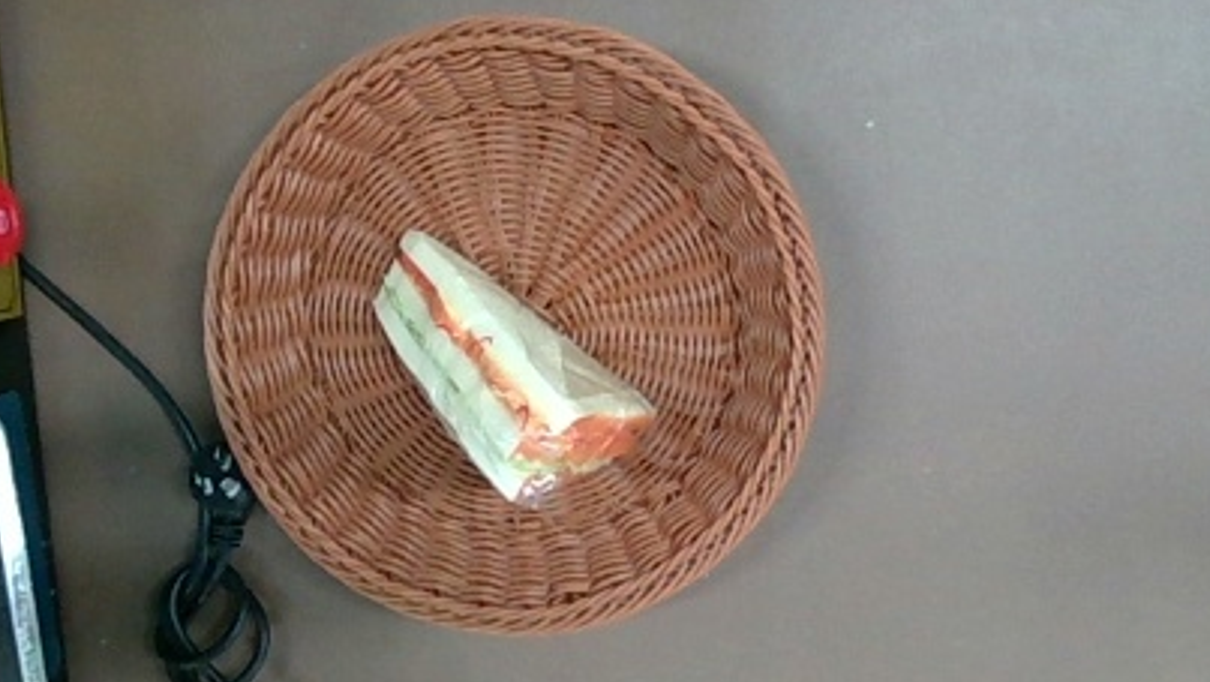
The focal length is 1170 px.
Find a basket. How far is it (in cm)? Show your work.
Position in the image: (716, 160)
Edges: (205, 325), (824, 325)
Span in pixels = 824 - 205 = 619 px
True span ≈ 29.1 cm
Depth = focal length · true span / span in pixels = 1170 · 29.1 / 619 = 55.0 cm
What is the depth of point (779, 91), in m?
0.581
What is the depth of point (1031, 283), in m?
0.595
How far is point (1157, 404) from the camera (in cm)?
60.4
